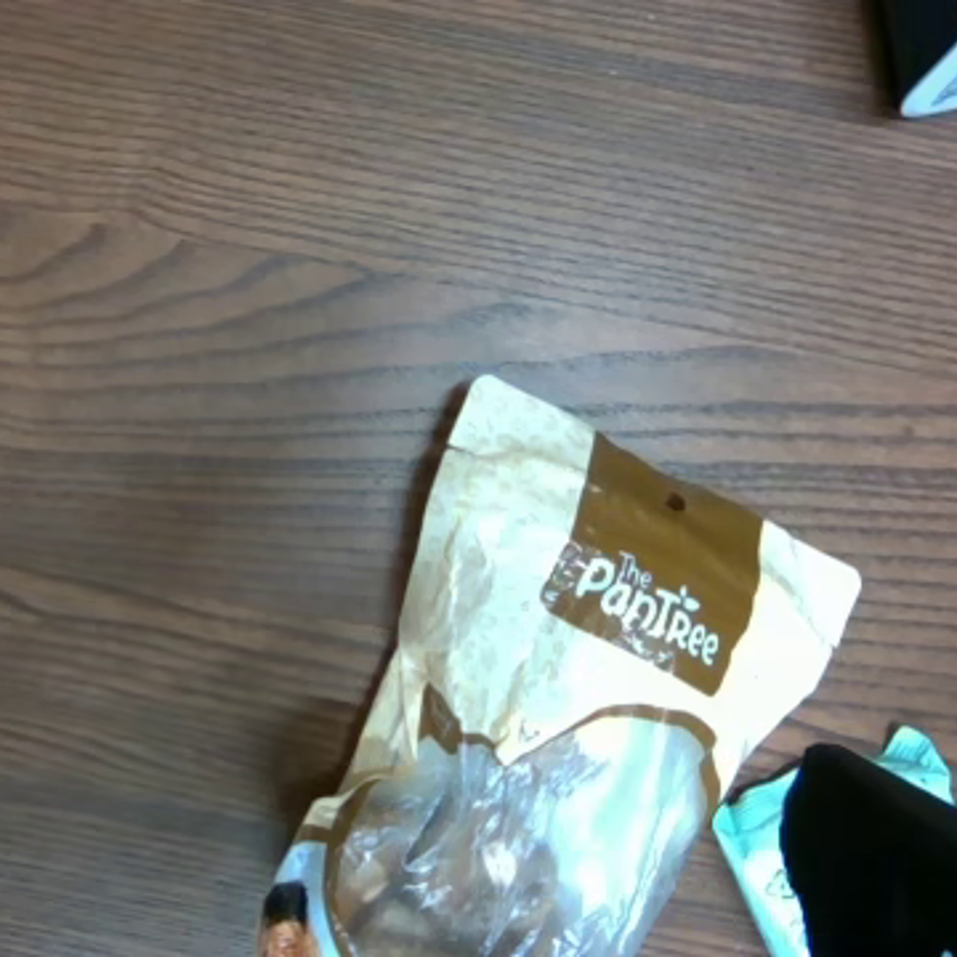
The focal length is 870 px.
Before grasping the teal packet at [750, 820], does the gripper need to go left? No.
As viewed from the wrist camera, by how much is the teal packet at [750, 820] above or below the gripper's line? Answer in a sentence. The gripper's vertical error to the teal packet at [750, 820], expressed in its own frame, is 162 mm down.
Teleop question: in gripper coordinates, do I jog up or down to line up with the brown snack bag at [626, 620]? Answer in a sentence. For pointing at the brown snack bag at [626, 620], the required vertical shift in gripper coordinates is down.
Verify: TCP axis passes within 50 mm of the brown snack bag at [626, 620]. No.
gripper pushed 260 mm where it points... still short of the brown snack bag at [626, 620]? No.
